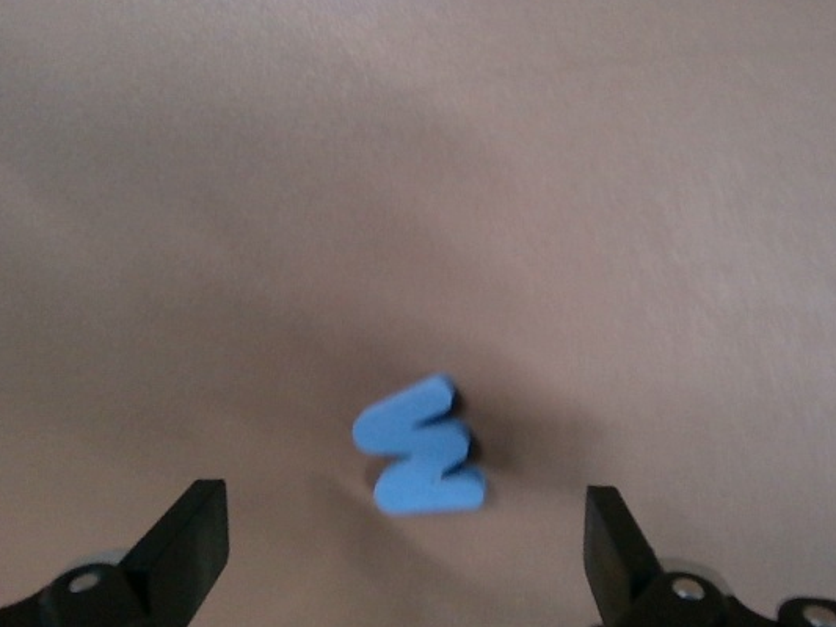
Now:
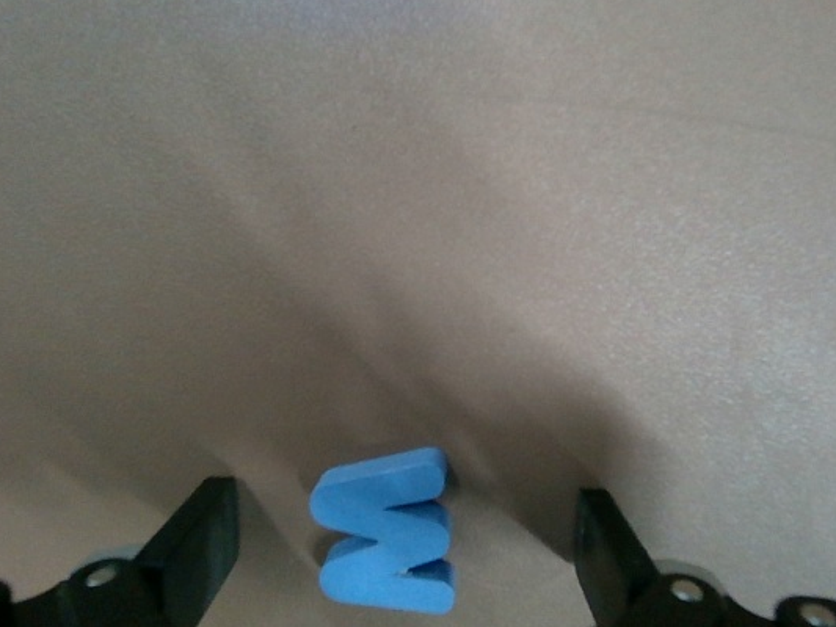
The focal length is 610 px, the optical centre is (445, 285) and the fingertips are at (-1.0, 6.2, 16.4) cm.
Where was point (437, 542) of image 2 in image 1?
[459, 446]
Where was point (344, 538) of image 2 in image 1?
[386, 459]
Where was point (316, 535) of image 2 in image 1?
[363, 463]
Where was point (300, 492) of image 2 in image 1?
[345, 432]
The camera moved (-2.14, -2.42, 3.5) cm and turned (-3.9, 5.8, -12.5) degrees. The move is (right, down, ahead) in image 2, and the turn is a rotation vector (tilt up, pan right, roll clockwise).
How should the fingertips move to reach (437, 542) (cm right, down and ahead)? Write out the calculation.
Same point in image 1: (459, 446)
Lens distortion: small
With the camera's turn undone = (459, 446) rotated by (3.9, -5.8, 12.5) degrees = (367, 396)
Shift in y = 396 − 542 = -146 px
Pixels from centre = 396 − 285 = 111 px
Depth = (focal length × move down − pixels from centre × move ahead) ÷ shift = (610 × (-2.42) − 111 × 3.5) ÷ (-146) = (-1476.2 − 388.5) ÷ (-146) = -1864.7 ÷ (-146) = 12.8 cm
Right of the camera = (x − centre x) × depth ÷ focal length = (437 − 445) × 12.8 ÷ 610 = -0.2 cm
Down from the camera = (y − centre y) × depth ÷ focal length = (542 − 285) × 12.8 ÷ 610 = 5.4 cm
Offset = (right, down, depth) − fingertips = (-0.2, 5.4, 12.8) − (-1.0, 6.2, 16.4) = (0.8, -0.8, -3.6) cm
Would closing now pinch that exact spot? maybe
